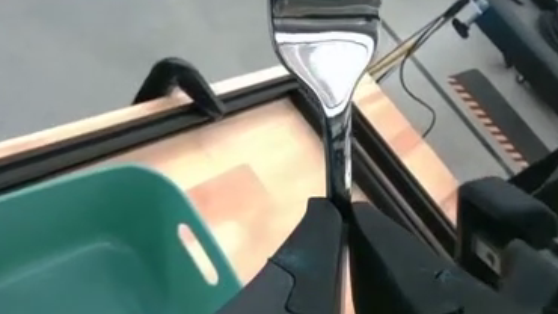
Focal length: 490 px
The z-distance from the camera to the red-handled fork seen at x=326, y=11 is 0.107 m.
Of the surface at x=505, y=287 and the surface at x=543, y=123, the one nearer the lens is the surface at x=505, y=287.
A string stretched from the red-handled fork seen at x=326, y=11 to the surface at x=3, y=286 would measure 0.303 m.
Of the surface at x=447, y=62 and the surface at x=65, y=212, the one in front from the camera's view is the surface at x=65, y=212.
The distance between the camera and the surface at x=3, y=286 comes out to 0.319 m.
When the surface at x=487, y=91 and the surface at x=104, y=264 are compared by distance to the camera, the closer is the surface at x=104, y=264.
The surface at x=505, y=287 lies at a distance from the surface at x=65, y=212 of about 0.264 m.
